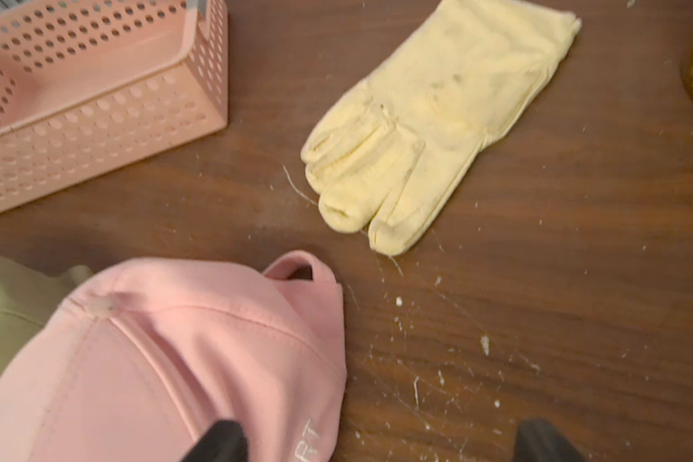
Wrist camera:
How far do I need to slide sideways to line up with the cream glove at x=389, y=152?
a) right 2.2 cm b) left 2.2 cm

a)

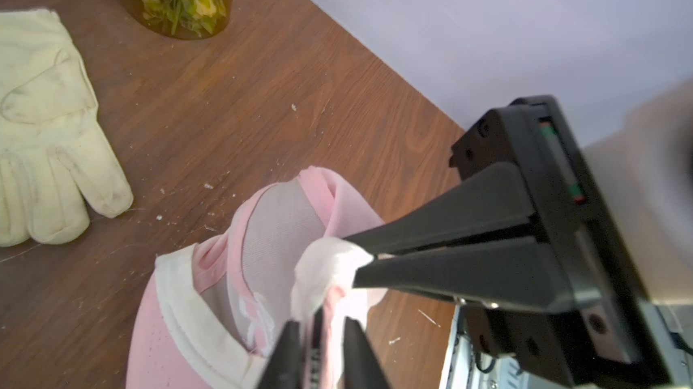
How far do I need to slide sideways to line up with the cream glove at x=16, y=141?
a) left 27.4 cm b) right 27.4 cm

a)

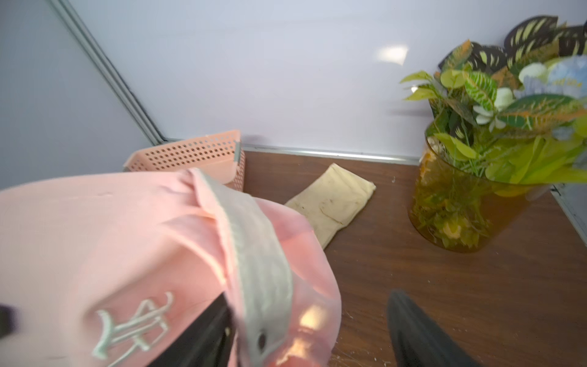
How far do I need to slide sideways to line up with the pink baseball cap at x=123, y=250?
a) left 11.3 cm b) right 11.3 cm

a)

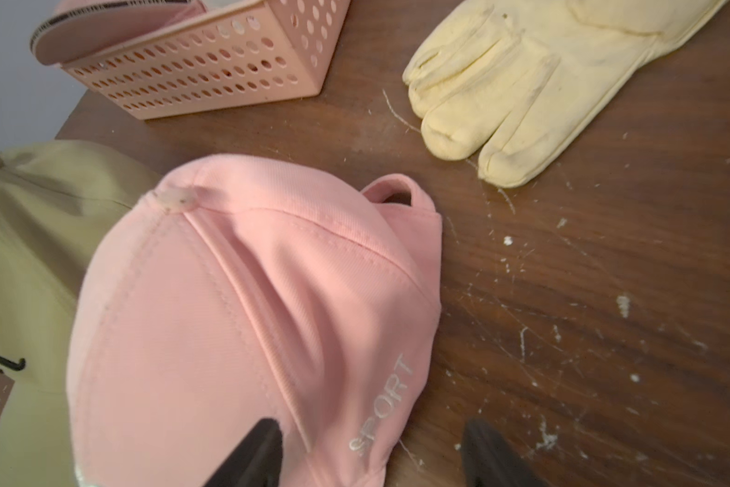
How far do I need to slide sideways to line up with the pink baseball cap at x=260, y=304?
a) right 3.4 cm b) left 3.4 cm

b)

